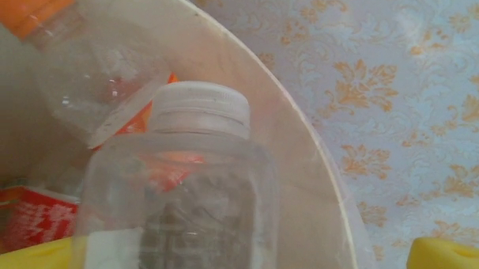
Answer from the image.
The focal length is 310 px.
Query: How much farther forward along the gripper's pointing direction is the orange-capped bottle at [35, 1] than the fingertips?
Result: 3.1 inches
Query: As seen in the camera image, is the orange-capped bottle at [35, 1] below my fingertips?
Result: no
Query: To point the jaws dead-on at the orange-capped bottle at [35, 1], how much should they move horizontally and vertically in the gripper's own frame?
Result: left 3.8 inches, up 2.6 inches
